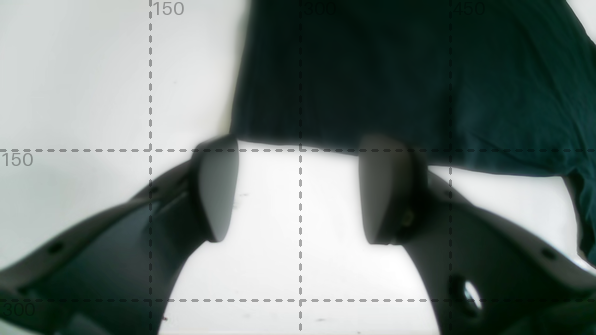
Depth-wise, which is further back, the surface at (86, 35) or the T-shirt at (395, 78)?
The T-shirt at (395, 78) sits farther back.

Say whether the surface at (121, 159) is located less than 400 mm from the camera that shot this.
yes

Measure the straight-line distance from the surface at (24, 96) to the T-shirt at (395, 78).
376 mm

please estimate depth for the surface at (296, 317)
I'd estimate 198 mm.

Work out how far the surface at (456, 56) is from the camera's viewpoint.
It's 365 mm away.

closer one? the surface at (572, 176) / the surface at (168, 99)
The surface at (168, 99) is closest.

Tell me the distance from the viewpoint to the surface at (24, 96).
214 mm or so.

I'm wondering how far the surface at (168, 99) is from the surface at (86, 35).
Around 110 mm.

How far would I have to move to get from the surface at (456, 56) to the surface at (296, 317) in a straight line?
Just about 398 mm.

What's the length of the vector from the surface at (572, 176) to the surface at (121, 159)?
roughly 547 mm

